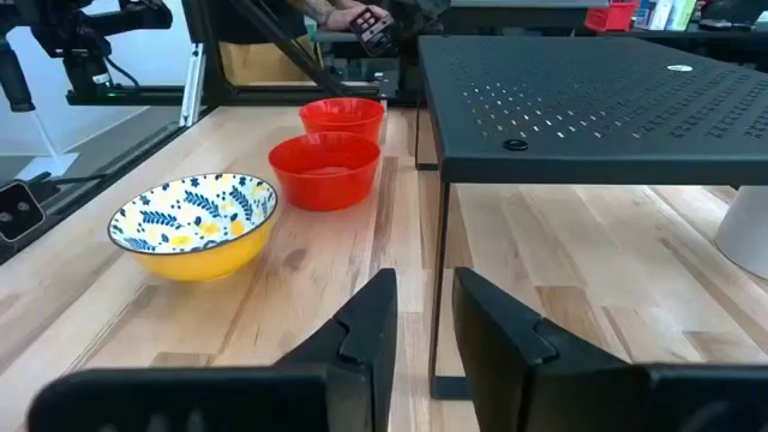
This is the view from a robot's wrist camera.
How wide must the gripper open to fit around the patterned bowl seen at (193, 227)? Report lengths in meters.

0.115 meters.

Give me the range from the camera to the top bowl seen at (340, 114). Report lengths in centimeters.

53.3 centimeters.

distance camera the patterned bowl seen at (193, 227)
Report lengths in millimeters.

346 millimeters.

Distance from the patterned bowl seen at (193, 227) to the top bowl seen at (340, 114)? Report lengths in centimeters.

26.2 centimeters.

